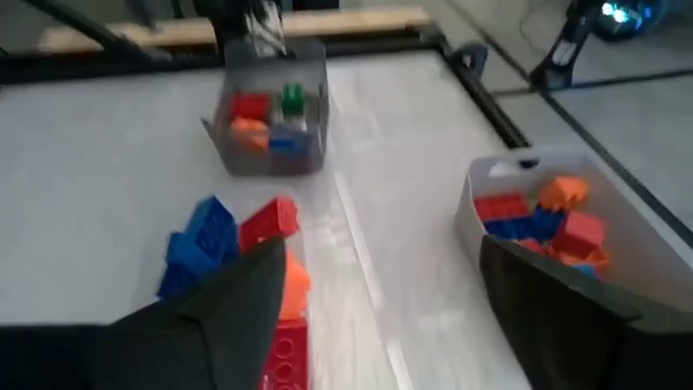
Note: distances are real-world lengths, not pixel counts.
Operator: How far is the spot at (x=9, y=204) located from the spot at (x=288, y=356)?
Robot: 40.5 cm
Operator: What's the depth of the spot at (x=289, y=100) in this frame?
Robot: 51.2 cm
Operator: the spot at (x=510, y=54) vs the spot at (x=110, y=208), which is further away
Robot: the spot at (x=510, y=54)
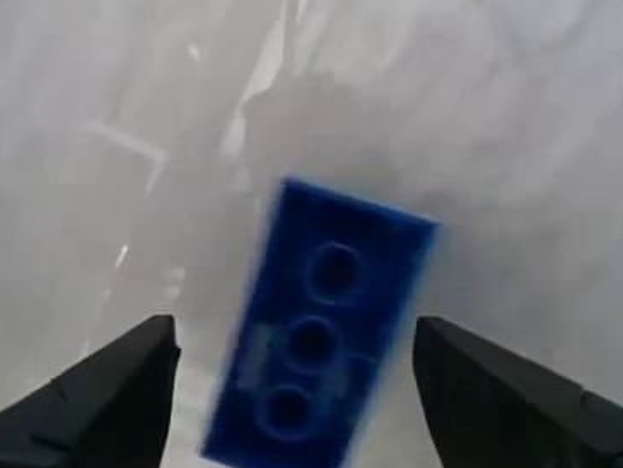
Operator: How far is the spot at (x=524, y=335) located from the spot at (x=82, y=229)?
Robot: 11.3 cm
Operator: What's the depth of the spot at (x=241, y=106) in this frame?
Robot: 13.2 cm
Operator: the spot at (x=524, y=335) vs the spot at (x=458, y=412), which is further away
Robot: the spot at (x=524, y=335)
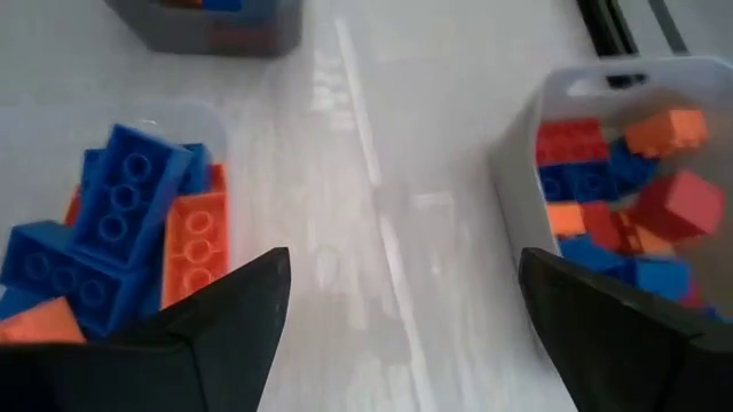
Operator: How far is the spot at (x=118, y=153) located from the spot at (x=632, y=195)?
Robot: 32.7 cm
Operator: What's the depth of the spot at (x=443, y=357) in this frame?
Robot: 24.3 cm
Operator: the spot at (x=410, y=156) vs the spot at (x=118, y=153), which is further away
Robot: the spot at (x=410, y=156)
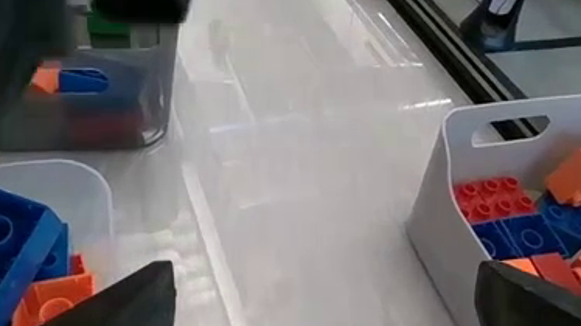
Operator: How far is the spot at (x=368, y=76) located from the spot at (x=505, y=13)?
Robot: 202.1 cm
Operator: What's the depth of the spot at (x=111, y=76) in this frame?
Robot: 30.6 cm
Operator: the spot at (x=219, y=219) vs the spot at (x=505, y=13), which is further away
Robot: the spot at (x=505, y=13)
